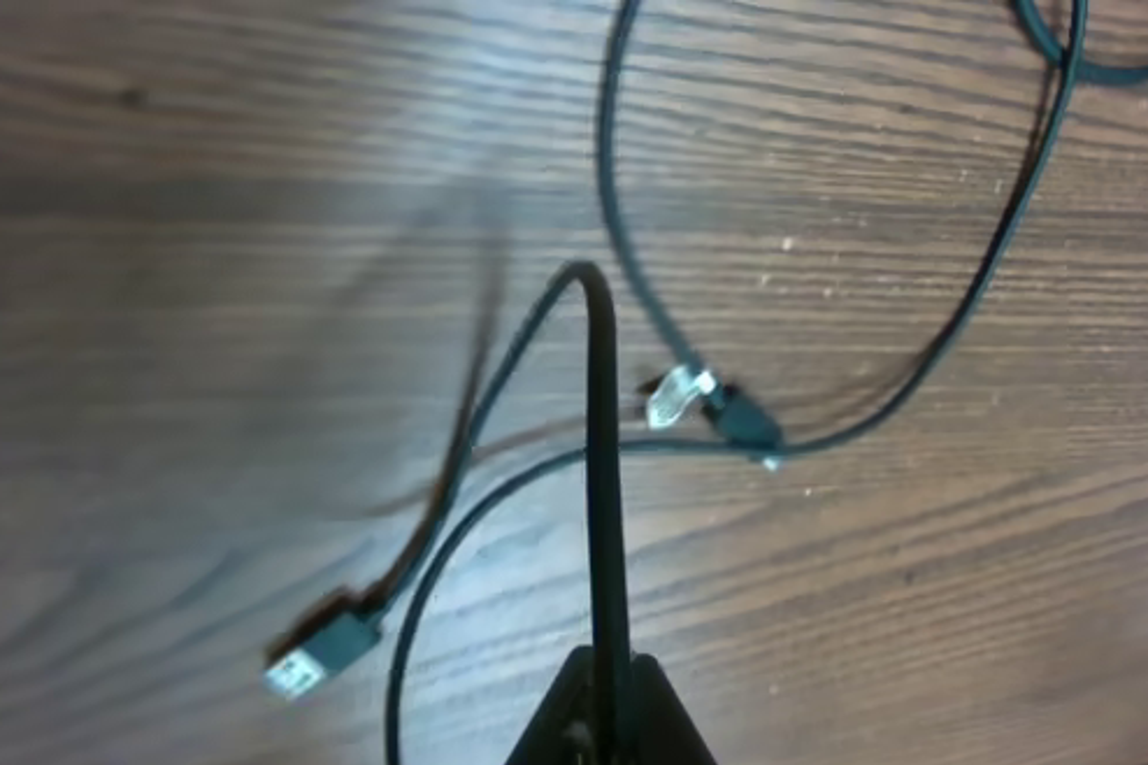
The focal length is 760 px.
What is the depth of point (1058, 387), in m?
0.247
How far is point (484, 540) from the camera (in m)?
0.207
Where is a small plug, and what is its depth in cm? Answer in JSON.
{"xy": [338, 635], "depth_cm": 20.3}
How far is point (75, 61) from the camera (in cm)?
13.7
